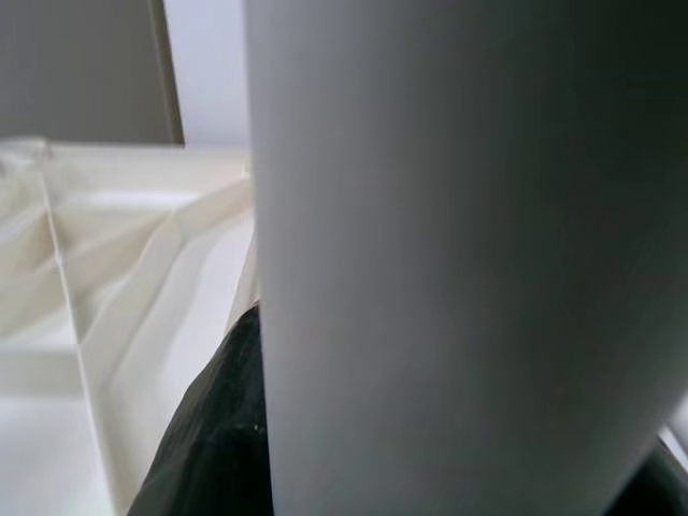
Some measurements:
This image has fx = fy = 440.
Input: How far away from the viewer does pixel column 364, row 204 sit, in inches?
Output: It's roughly 2.1 in from the lens.
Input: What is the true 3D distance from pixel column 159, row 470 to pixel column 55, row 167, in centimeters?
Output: About 37.0 cm.
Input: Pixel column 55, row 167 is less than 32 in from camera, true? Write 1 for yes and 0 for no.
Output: 1
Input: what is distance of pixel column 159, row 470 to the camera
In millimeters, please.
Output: Depth: 61 mm.
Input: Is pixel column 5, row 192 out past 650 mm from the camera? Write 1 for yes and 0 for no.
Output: 0
